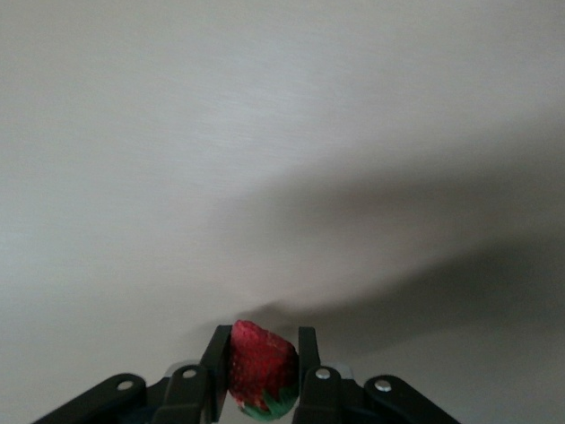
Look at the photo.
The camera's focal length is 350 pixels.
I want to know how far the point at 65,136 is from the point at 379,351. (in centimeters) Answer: 18.6 cm
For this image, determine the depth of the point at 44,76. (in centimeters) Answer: 16.8 cm
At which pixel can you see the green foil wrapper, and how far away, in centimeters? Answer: I don't see any green foil wrapper in this image.
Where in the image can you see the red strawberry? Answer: 262,362
